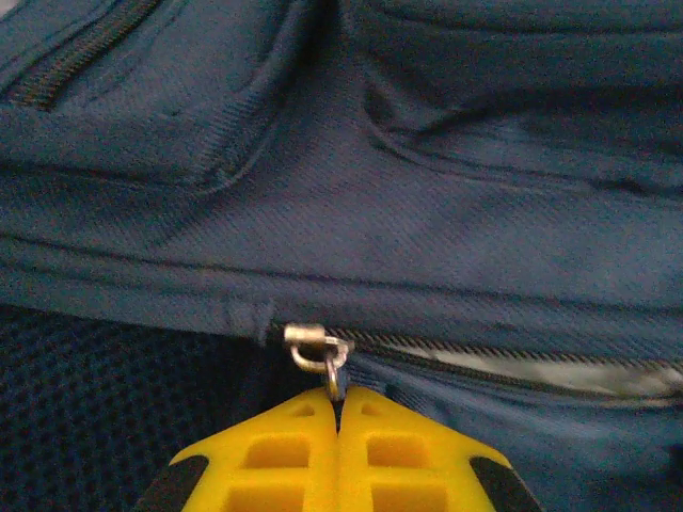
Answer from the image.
Give the 3D distance separating the point at (398, 381) and the point at (326, 438). In centimetres, please.
=> Around 3.2 centimeters.
Give the 3D distance separating the point at (208, 470) and the point at (433, 460). In centimetres, please.
=> Around 3.5 centimeters.
Give the 3D distance separating the point at (233, 441) and the point at (350, 442). In centimetres, please.
=> Around 1.9 centimeters.
quick check: the point at (398, 381) or the point at (433, 460) closer to cam?
=> The point at (433, 460), it seems.
What is the depth value of the point at (435, 387)? In centimetres, please.
=> Its depth is about 9.8 centimeters.
Where along the depth axis is the point at (233, 441), counting from the camera? In centimetres, please.
=> The camera is 6.9 centimeters from the point at (233, 441).
Say the depth of the point at (350, 442). In centimetres, please.
=> Depth: 6.8 centimeters.
So how far away from us is the point at (208, 470) in this picture? In centimetres, please.
=> Estimated at 6.0 centimeters.
